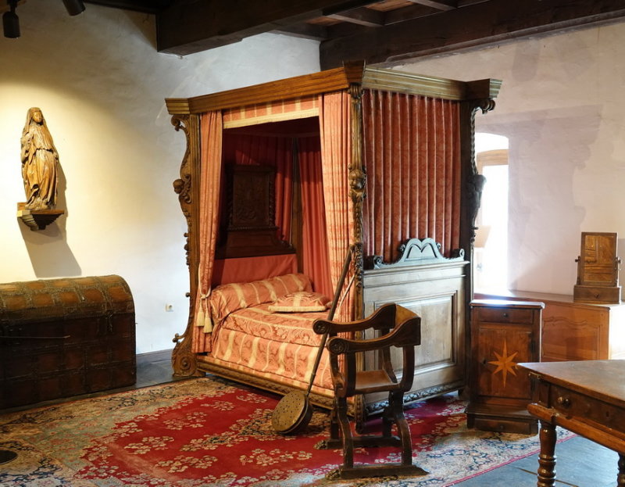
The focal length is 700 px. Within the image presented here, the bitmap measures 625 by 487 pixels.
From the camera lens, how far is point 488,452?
4.07 metres

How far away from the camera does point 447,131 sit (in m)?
5.05

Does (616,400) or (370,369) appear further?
(370,369)

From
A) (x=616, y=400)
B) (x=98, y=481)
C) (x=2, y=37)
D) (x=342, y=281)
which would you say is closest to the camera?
(x=616, y=400)

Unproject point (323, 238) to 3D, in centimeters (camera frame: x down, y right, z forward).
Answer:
(-4, 10, 621)

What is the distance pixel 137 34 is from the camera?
6629 millimetres

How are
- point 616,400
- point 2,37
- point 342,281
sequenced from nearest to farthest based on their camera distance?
point 616,400 < point 342,281 < point 2,37

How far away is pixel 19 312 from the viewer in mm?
5055

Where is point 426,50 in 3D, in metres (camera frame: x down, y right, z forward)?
(-1.90, 1.12, 6.94)

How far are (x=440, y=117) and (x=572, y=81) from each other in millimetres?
1843

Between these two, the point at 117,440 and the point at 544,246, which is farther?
the point at 544,246

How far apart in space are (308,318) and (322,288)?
107 cm

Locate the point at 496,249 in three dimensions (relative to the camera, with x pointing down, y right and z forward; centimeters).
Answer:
(8, 232, 887)

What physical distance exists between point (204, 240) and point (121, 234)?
1.24 m

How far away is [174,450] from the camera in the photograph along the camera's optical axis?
4168 millimetres

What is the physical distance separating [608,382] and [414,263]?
92.8 inches

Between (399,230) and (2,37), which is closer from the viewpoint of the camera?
(399,230)

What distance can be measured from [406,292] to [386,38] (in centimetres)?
353

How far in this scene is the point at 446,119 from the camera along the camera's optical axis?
16.6 feet

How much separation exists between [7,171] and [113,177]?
3.13ft

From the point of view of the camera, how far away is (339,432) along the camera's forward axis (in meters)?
4.39

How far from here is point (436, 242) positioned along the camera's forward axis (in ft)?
16.4

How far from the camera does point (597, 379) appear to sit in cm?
257
